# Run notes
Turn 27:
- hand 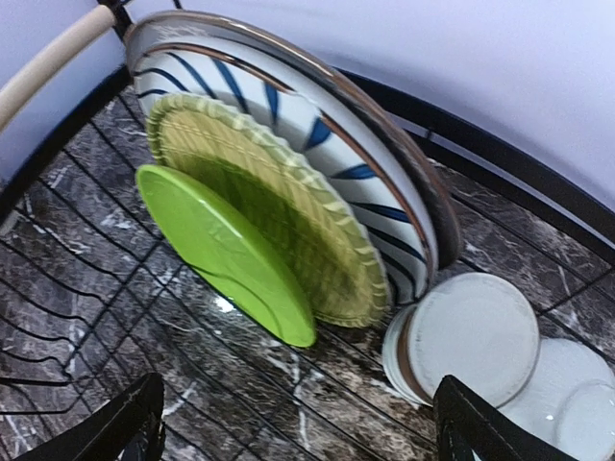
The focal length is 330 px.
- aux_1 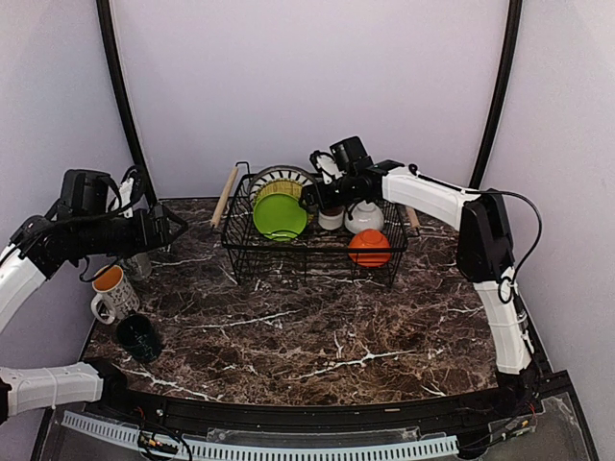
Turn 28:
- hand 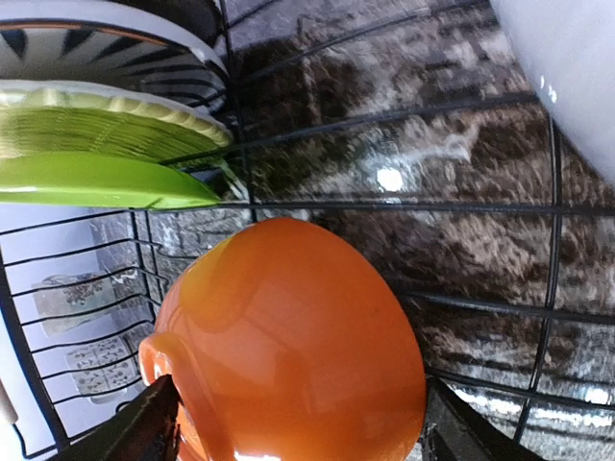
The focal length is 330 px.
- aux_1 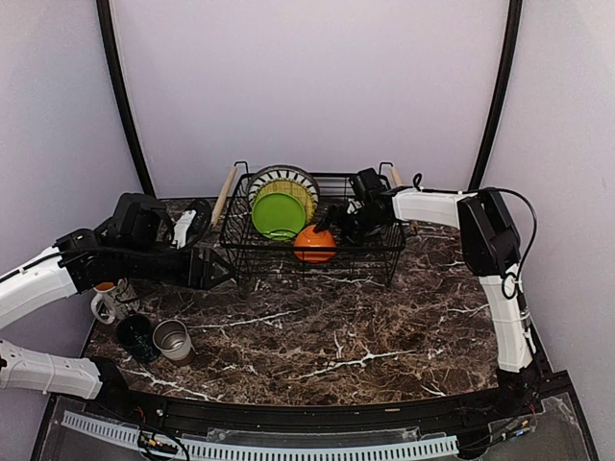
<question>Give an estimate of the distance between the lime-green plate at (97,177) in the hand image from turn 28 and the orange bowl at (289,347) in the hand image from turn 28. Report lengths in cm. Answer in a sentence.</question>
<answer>The segment joining the lime-green plate at (97,177) in the hand image from turn 28 and the orange bowl at (289,347) in the hand image from turn 28 has a length of 8.5 cm.</answer>
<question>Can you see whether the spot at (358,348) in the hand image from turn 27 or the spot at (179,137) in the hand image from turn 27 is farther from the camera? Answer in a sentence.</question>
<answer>Between the spot at (179,137) in the hand image from turn 27 and the spot at (358,348) in the hand image from turn 27, the one that lies farther from the camera is the spot at (358,348) in the hand image from turn 27.</answer>
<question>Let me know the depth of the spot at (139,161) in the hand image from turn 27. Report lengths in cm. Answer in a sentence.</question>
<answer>The spot at (139,161) in the hand image from turn 27 has a depth from the camera of 35.6 cm.</answer>
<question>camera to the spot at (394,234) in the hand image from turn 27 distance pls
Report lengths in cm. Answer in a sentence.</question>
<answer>Relative to the camera, the spot at (394,234) in the hand image from turn 27 sits at a depth of 12.8 cm.</answer>
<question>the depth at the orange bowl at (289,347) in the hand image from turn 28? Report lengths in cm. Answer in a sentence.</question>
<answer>In camera coordinates, the orange bowl at (289,347) in the hand image from turn 28 has a depth of 8.4 cm.</answer>
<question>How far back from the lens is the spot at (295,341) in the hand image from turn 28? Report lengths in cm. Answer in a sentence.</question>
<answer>The photo places the spot at (295,341) in the hand image from turn 28 at a depth of 8.4 cm.</answer>
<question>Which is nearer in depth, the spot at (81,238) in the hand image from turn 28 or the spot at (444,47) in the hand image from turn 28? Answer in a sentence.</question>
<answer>Of the spot at (81,238) in the hand image from turn 28 and the spot at (444,47) in the hand image from turn 28, the shallower in depth is the spot at (444,47) in the hand image from turn 28.</answer>
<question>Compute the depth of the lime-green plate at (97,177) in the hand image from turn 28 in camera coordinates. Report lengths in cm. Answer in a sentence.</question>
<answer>Relative to the camera, the lime-green plate at (97,177) in the hand image from turn 28 sits at a depth of 9.9 cm.</answer>
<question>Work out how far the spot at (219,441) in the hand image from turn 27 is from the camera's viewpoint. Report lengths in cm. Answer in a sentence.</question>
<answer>From the look of it, the spot at (219,441) in the hand image from turn 27 is 21.7 cm from the camera.</answer>
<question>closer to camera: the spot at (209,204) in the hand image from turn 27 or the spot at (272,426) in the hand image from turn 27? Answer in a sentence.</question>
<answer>Measured from the camera, the closer of the spot at (209,204) in the hand image from turn 27 and the spot at (272,426) in the hand image from turn 27 is the spot at (209,204) in the hand image from turn 27.</answer>
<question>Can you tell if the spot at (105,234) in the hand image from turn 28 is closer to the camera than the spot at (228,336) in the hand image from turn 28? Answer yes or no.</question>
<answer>no</answer>
